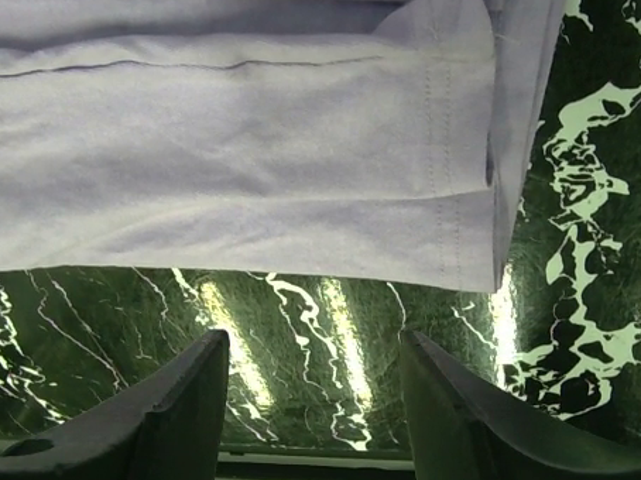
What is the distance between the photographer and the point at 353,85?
7.13 inches

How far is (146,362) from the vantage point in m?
0.322

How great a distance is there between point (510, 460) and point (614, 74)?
15.0 cm

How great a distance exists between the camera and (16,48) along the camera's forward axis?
0.202m

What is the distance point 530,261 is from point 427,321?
56 millimetres

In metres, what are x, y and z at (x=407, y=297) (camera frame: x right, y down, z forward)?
(0.039, 0.026, 0.250)

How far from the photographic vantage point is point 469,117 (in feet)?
0.588

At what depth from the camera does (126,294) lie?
0.287m

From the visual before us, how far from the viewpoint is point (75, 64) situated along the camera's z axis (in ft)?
0.648

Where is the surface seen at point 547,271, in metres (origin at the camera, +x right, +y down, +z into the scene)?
(0.093, 0.013, 0.225)

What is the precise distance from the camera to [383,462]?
34.2cm

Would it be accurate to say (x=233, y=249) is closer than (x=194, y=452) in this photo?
No

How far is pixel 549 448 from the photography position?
70 mm

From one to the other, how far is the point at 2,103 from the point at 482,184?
0.605 feet

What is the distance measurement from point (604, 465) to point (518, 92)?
143mm

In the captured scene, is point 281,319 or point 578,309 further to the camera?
point 281,319

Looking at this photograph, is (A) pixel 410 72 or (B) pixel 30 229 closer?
(A) pixel 410 72

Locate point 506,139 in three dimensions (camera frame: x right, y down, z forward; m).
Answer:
(0.063, -0.034, 0.190)

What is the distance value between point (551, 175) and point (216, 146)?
12.2cm

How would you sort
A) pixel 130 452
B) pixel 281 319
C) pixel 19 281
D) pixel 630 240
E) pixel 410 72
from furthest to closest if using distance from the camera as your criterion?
pixel 19 281 → pixel 281 319 → pixel 630 240 → pixel 410 72 → pixel 130 452

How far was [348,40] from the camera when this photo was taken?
0.552 ft

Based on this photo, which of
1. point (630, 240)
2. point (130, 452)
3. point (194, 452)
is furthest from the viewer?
point (630, 240)

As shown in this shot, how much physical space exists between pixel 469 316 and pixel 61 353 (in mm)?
244
